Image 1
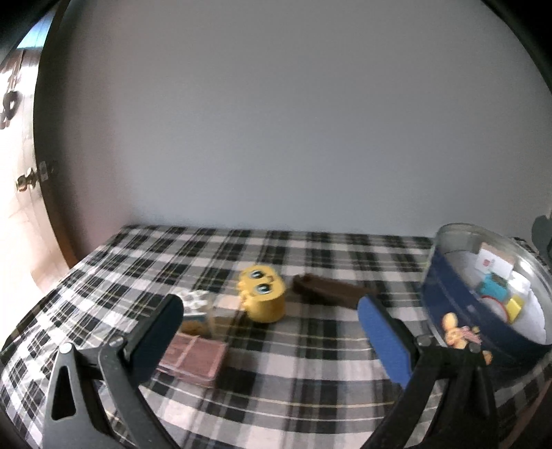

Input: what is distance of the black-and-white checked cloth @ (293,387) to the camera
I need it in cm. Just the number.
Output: 13.7
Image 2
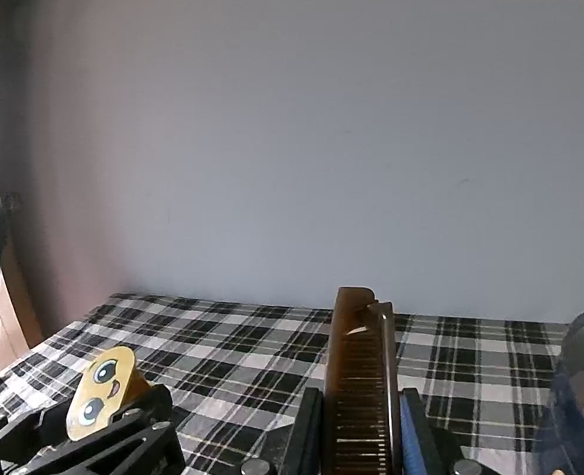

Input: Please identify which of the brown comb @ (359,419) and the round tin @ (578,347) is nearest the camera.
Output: brown comb
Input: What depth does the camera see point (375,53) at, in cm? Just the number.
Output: 31.7
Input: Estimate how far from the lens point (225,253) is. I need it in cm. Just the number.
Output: 45.1
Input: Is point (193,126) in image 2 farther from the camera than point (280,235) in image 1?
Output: yep
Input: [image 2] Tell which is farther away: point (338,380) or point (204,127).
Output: point (204,127)
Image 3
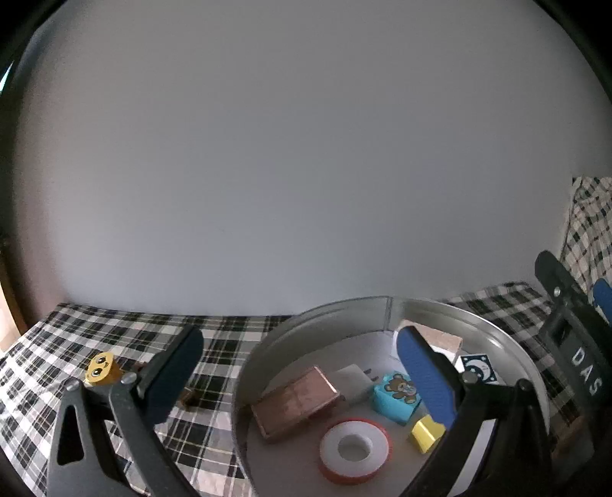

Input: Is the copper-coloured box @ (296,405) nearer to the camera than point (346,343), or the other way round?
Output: copper-coloured box @ (296,405)
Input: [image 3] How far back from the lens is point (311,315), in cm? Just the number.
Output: 24.4
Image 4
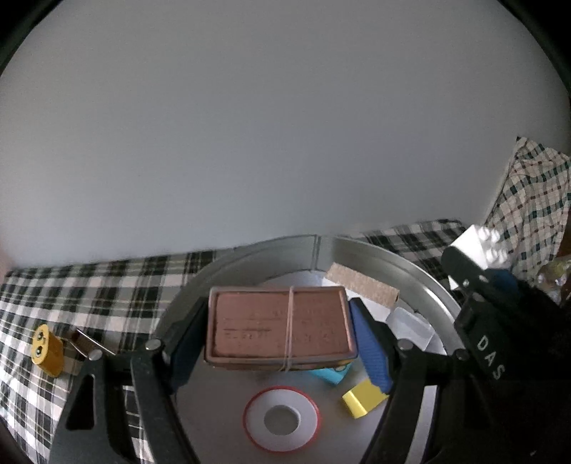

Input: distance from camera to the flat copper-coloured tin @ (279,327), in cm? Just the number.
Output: 9.9
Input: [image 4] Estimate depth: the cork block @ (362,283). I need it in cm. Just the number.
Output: 19.9
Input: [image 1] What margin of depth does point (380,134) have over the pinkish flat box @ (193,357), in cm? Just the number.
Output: 13.3
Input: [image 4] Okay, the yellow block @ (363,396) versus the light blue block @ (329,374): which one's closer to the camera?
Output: yellow block
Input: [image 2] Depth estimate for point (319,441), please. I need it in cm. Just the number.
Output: 9.5
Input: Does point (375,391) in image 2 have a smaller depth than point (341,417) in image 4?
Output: yep
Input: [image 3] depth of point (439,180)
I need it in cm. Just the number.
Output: 28.9
